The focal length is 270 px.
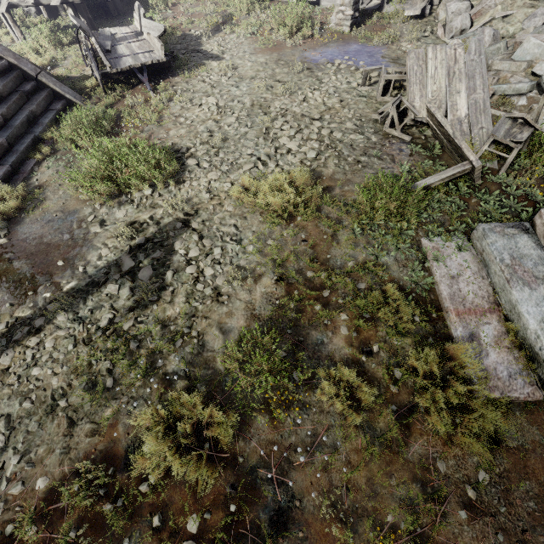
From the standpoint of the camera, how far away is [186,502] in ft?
9.22

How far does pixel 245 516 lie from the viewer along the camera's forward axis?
2865mm

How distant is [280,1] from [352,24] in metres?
4.54

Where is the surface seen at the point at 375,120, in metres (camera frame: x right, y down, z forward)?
(2.39, -3.51, 6.30)

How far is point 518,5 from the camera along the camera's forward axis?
25.0 ft

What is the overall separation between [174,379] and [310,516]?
2153mm

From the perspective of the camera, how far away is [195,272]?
425 centimetres

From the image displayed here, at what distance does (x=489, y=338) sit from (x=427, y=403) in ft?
4.04

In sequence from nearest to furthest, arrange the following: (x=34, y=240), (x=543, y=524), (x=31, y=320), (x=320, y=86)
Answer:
(x=543, y=524), (x=31, y=320), (x=34, y=240), (x=320, y=86)

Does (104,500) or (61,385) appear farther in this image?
(61,385)

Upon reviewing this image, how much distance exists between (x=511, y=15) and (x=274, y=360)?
11.4m

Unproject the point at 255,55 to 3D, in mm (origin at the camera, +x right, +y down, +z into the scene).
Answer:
(-526, -6866, 8633)

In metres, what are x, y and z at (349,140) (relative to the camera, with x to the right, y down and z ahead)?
(1.70, -2.86, 5.93)

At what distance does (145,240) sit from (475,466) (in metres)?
5.49

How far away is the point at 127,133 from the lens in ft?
21.7

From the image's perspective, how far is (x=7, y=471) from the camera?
9.87 feet

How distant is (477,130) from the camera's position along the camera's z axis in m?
5.41

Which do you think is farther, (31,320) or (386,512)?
(31,320)

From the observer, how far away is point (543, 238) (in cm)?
385

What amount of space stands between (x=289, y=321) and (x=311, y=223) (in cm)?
184

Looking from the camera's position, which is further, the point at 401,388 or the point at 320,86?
the point at 320,86

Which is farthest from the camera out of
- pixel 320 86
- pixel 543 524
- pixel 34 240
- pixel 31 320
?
pixel 320 86

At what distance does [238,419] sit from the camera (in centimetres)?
321
